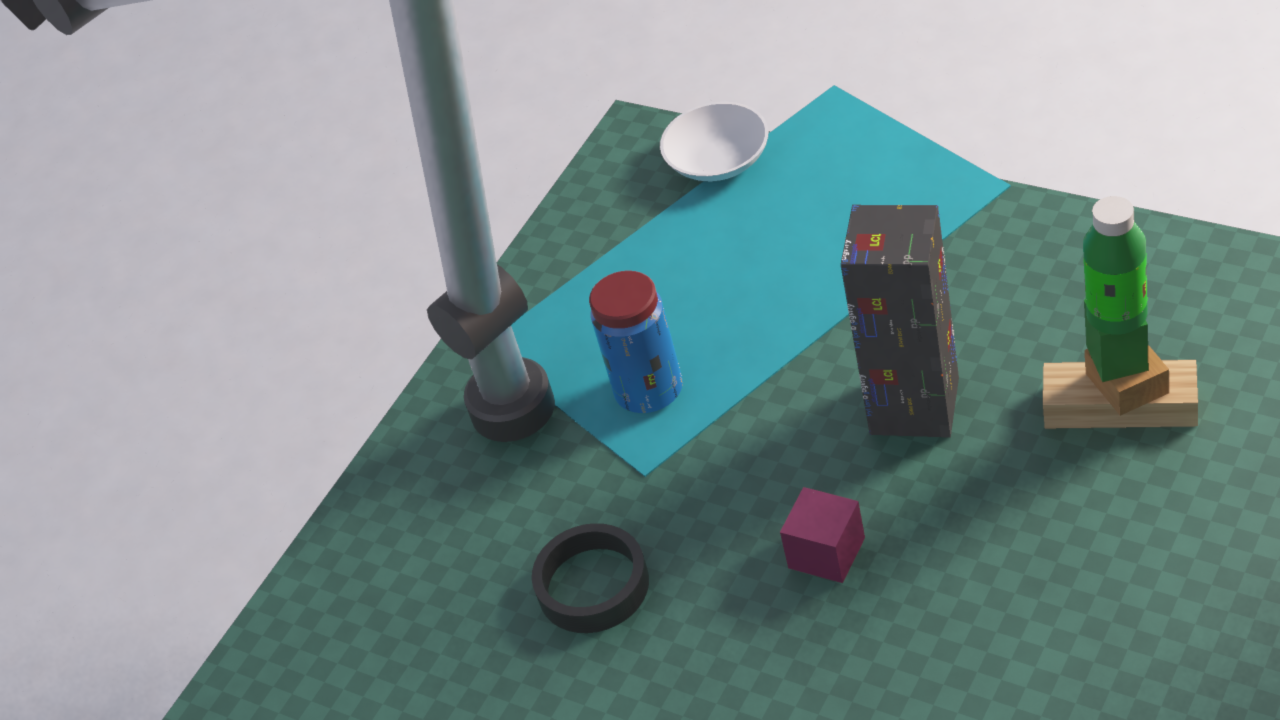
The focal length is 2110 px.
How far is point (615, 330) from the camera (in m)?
1.764
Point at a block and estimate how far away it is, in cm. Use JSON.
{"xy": [1095, 411], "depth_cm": 172.3}
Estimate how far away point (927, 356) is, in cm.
168.9
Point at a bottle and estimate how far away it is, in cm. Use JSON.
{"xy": [1115, 268], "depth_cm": 159.7}
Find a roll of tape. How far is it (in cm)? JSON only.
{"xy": [604, 610], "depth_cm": 167.7}
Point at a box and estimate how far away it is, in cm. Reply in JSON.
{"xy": [901, 319], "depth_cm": 166.3}
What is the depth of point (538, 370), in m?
1.852
